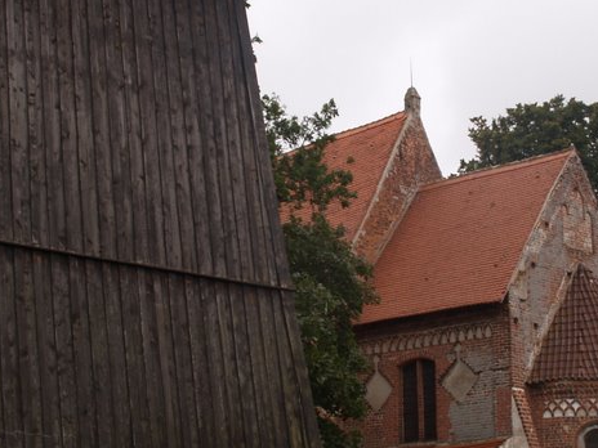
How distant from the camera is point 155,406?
13005mm

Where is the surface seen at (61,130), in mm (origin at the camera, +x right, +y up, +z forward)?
(-2397, 942, 13407)

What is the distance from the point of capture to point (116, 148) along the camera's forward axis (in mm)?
13734

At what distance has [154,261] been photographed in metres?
13.5

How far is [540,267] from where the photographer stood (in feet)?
90.5

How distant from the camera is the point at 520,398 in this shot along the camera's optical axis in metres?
26.1

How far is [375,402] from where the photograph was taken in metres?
28.3

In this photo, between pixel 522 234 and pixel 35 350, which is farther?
pixel 522 234

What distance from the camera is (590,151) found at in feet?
126

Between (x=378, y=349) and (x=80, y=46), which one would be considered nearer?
(x=80, y=46)

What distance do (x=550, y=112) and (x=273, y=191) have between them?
85.3 ft

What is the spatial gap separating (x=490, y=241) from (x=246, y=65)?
13532 mm

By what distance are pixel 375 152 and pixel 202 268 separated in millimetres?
18199

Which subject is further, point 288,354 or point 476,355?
point 476,355

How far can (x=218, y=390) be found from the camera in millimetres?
13551

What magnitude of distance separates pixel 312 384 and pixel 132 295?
29.3ft

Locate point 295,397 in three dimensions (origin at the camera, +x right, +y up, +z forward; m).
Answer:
(-0.03, -1.87, 14.18)

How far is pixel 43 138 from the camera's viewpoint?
13.2 m

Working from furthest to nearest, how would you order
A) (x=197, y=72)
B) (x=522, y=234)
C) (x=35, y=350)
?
(x=522, y=234), (x=197, y=72), (x=35, y=350)

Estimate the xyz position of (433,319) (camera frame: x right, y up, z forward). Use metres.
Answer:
(2.83, -2.02, 27.53)

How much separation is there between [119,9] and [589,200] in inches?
695

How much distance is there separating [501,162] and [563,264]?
503 inches

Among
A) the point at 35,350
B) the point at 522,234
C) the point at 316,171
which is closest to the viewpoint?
the point at 35,350
